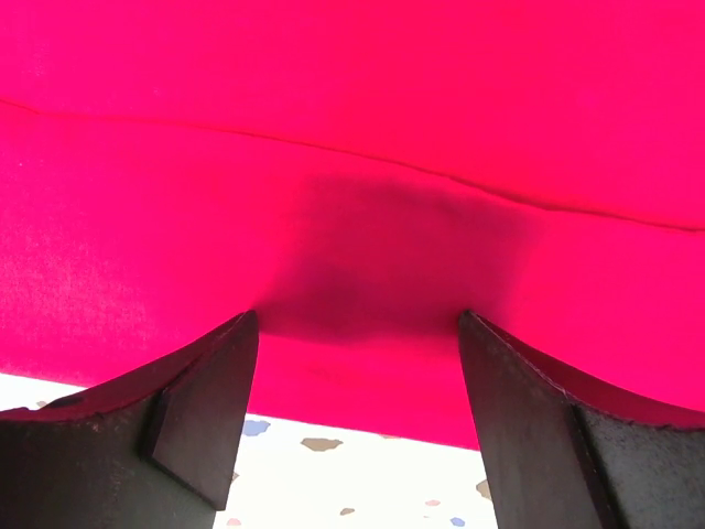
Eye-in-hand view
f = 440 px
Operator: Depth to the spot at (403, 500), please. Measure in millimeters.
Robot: 210 mm.
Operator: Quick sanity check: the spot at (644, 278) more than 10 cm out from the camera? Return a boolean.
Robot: True
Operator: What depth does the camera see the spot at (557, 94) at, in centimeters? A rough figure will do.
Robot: 11 cm.
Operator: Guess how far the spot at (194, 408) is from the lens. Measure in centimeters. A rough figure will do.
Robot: 9 cm.
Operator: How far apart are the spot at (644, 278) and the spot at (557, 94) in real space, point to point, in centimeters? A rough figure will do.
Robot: 7 cm.
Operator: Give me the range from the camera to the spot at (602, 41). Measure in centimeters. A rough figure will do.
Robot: 11 cm.
